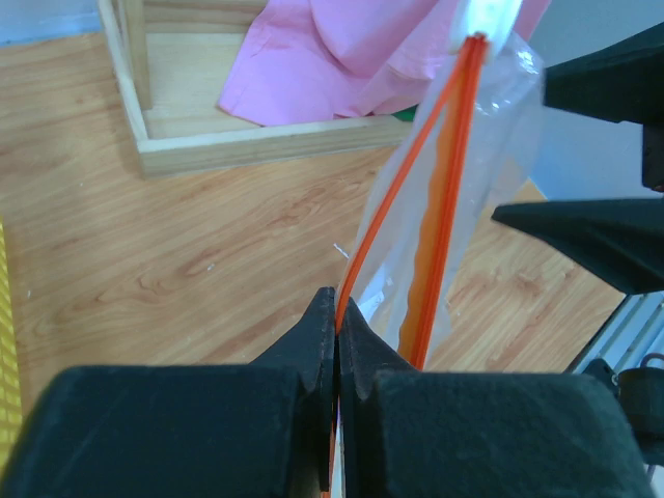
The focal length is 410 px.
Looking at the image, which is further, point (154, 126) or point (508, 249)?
point (508, 249)

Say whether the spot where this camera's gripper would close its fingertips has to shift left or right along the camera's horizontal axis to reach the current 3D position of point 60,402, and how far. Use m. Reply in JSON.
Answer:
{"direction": "left", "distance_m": 0.022}

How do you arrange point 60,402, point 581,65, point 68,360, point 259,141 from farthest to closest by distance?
1. point 259,141
2. point 68,360
3. point 581,65
4. point 60,402

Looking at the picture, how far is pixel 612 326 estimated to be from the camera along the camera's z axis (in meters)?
0.602

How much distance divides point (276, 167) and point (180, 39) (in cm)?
22.6

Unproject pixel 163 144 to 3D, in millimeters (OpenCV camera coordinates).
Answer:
(-183, -113, 421)

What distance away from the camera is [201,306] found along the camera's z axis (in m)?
0.419

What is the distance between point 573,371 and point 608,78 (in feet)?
1.524

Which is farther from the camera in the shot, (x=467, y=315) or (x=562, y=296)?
(x=562, y=296)

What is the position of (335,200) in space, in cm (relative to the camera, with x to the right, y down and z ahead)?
(-0.4, -6.7, 52.8)

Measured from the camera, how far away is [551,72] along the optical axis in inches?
7.83

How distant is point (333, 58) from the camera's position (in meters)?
0.605

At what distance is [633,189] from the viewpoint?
615mm

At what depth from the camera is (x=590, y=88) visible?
0.657 feet

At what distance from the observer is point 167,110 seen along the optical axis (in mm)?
495

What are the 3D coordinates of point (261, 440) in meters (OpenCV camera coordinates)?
(-0.006, 0.015, 0.032)

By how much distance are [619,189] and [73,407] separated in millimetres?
766

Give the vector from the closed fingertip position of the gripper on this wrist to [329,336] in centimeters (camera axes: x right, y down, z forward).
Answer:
(-0.1, 0.2, -4.9)

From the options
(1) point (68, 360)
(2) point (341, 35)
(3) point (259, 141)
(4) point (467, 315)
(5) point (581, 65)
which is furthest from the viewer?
(2) point (341, 35)

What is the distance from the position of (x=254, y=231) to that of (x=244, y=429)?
452 mm

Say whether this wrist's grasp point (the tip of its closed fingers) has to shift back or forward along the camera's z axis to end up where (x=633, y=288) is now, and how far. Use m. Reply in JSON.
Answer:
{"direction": "forward", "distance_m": 0.041}

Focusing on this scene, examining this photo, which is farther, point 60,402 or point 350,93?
point 350,93

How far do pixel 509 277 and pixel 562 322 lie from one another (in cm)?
9.9

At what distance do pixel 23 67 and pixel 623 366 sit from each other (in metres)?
0.867

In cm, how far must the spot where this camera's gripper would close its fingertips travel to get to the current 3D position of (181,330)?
30.4

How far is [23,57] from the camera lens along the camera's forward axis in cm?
46.6

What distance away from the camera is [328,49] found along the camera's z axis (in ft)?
1.954
